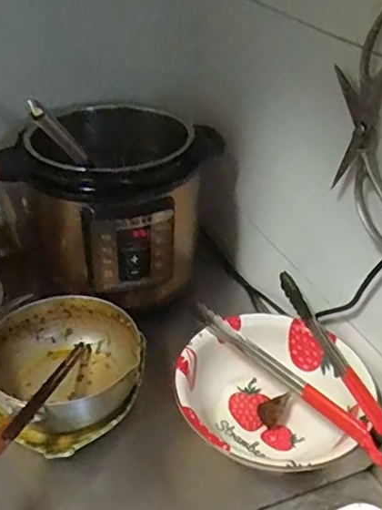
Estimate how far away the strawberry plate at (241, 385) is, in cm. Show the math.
Edge pixels: (177, 407), (359, 408)
True span ≈ 22.7 cm
Apparent span = √((359 − 177)² + (408 − 407)²) = 182 px
Focal length ≈ 540 px
Distance = focal length × true span ÷ apparent span = 540 × 22.7 ÷ 182 = 67.4 cm
